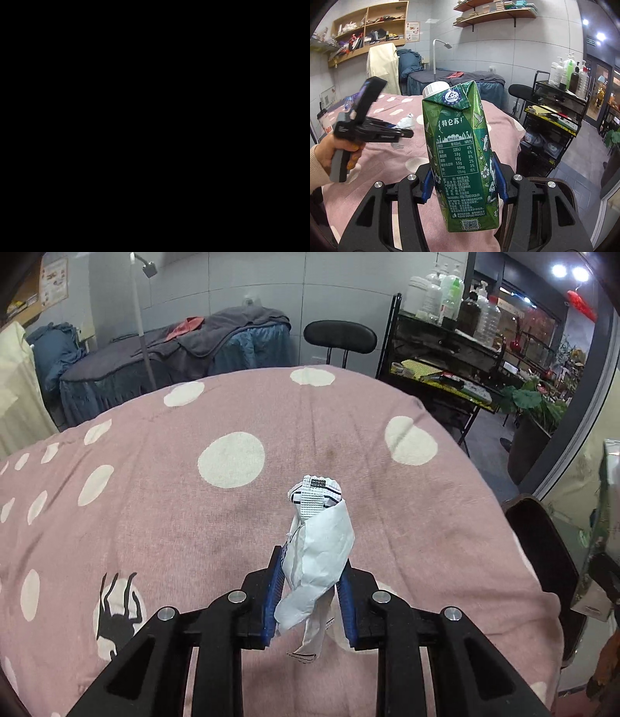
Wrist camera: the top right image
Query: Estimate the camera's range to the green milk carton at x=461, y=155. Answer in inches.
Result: 3.0 in
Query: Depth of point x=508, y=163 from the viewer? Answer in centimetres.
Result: 24.9 cm
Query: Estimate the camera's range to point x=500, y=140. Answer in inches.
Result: 11.5 in
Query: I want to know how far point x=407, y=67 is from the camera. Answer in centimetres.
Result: 195.3 cm
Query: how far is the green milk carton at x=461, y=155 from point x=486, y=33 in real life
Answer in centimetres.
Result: 164.7 cm
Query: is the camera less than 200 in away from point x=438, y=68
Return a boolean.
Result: true
